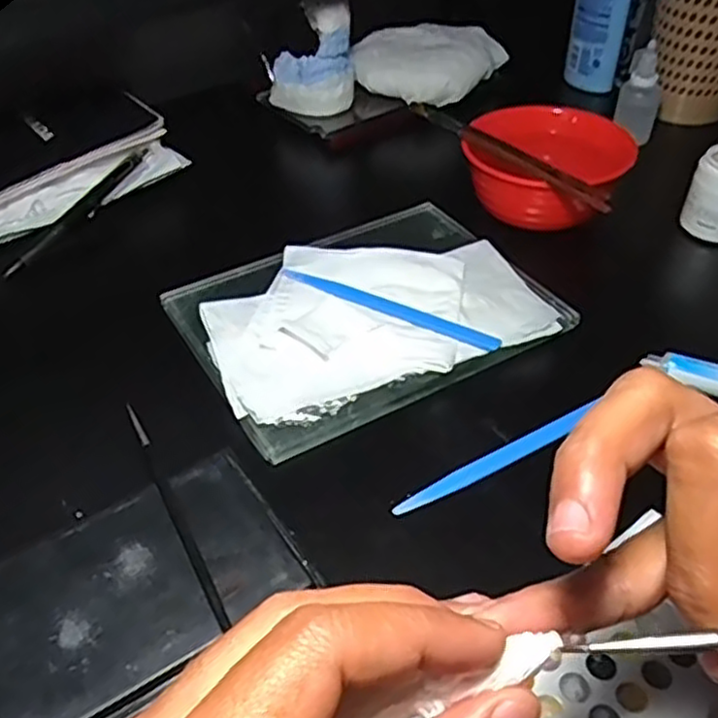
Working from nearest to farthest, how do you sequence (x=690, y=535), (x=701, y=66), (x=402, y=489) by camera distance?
1. (x=690, y=535)
2. (x=402, y=489)
3. (x=701, y=66)

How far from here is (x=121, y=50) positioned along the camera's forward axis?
58.4 centimetres

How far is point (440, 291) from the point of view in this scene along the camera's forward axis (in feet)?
1.370

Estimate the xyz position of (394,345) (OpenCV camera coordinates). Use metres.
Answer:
(0.019, -0.007, 0.389)

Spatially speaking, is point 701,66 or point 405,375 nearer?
point 405,375

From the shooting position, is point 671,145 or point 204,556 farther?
point 671,145

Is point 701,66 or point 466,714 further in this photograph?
point 701,66

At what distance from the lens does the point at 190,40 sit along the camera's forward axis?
59.1 cm

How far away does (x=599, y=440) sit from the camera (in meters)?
0.162

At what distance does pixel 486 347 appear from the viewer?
387 mm

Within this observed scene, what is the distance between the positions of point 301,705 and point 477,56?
1.920 ft

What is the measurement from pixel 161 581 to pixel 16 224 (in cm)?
30.7

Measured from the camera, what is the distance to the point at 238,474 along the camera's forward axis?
325 millimetres

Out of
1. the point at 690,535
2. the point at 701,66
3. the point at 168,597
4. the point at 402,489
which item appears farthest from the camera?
the point at 701,66

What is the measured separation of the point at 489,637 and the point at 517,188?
0.345 m

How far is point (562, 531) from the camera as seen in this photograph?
15.3cm

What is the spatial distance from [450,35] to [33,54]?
348 millimetres

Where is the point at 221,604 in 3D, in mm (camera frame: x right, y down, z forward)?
(-53, 96, 275)

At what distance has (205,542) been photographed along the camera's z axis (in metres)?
0.297

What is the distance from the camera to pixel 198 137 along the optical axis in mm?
571

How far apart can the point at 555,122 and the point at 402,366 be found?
0.236 meters

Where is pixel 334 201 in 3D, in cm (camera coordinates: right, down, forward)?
(-2.2, -14.2, 64.9)

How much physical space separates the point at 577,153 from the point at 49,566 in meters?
0.410
